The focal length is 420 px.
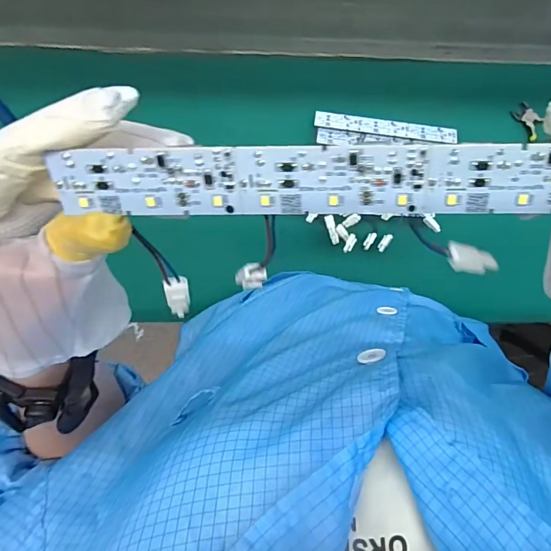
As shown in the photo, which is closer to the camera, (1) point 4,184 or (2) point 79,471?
(1) point 4,184

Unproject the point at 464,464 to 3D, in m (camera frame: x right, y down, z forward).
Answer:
(0.089, 0.087, 0.184)

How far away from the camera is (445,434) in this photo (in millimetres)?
197

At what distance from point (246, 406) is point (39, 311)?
4.30 inches

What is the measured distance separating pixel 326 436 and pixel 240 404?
0.053 m

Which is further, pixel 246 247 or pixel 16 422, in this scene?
pixel 246 247

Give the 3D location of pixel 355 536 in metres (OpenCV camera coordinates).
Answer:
(0.037, 0.112, 0.181)

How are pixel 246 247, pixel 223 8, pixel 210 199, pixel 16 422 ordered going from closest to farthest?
pixel 210 199
pixel 16 422
pixel 246 247
pixel 223 8

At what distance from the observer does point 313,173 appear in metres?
0.140

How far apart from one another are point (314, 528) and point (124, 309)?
0.506ft

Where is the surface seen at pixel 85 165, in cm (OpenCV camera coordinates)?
(-6.1, -3.7, 15.2)

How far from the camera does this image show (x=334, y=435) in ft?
0.690

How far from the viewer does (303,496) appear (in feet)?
0.549

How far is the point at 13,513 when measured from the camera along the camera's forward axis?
240mm

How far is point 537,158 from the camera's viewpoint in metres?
0.124

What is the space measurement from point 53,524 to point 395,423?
0.588 feet

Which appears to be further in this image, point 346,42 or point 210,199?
point 346,42

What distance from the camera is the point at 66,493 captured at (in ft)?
0.815

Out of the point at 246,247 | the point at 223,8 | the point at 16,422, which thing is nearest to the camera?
the point at 16,422

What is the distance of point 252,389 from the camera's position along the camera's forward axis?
0.840 ft

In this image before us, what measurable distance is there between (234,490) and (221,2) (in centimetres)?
60.0

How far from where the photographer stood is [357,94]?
1.795 feet
